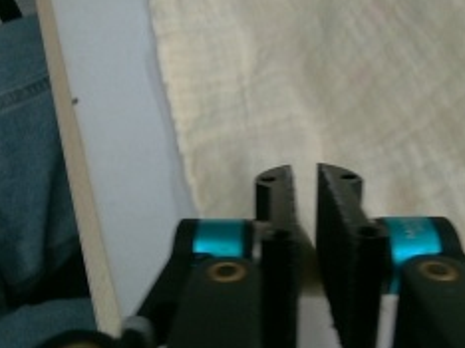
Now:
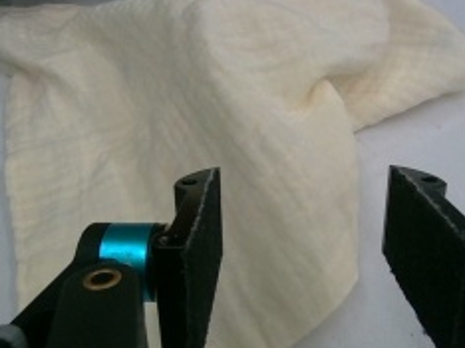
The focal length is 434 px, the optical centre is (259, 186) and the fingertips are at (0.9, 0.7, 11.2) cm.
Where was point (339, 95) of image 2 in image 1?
out of view
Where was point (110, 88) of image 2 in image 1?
out of view
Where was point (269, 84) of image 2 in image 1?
out of view
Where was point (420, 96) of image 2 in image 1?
out of view
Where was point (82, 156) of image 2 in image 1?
[239, 47]
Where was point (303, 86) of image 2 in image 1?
out of view
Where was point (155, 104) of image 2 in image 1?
out of view
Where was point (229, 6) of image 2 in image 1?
out of view
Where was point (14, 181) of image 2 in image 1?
[168, 68]
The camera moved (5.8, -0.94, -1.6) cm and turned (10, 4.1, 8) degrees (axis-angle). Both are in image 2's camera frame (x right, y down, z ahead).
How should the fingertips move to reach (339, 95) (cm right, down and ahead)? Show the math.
Match in image 1: out of view, so can't triangulate
Depth ≈ 19.1 cm
Right of the camera = (x − centre x) × depth ÷ focal length = (339 − 259) × 19.1 ÷ 434 = 3.5 cm
Down from the camera = (y − centre y) × depth ÷ focal length = (95 − 186) × 19.1 ÷ 434 = -4.0 cm
From the fingertips = (right, down, depth) − fingertips = (3.5, -4.0, 19.1) − (0.9, 0.7, 11.2) = (2.6, -4.7, 7.9) cm
Would closing now pinch that exact spot? no
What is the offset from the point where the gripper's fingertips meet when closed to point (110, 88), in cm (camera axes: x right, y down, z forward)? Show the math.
Match in image 1: out of view, so can't triangulate
Depth ≈ 23.5 cm
Right of the camera = (x − centre x) × depth ÷ focal length = (110 − 259) × 23.5 ÷ 434 = -8.1 cm
Down from the camera = (y − centre y) × depth ÷ focal length = (88 − 186) × 23.5 ÷ 434 = -5.3 cm
From the fingertips = (right, down, depth) − fingertips = (-8.1, -5.3, 23.5) − (0.9, 0.7, 11.2) = (-9.0, -6.0, 12.3) cm
Would closing now pinch that exact spot? no
